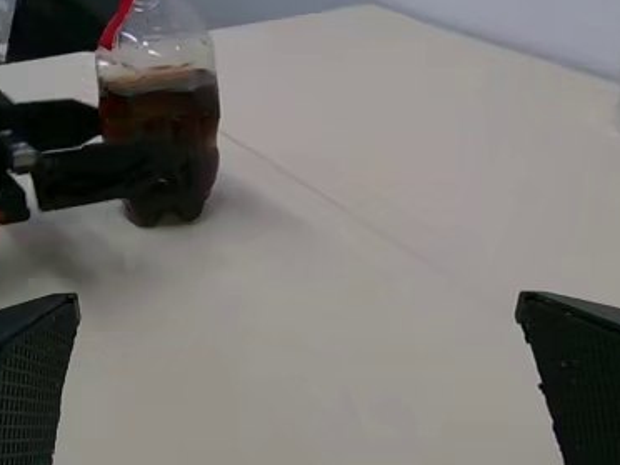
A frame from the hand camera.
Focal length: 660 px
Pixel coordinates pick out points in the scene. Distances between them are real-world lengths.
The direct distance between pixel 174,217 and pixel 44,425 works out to 317 millimetres.
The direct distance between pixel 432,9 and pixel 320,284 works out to 573 millimetres.
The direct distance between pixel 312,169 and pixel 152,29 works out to 158 millimetres.
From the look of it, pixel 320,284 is 352 millimetres from the camera.
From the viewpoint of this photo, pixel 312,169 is 466 millimetres away.
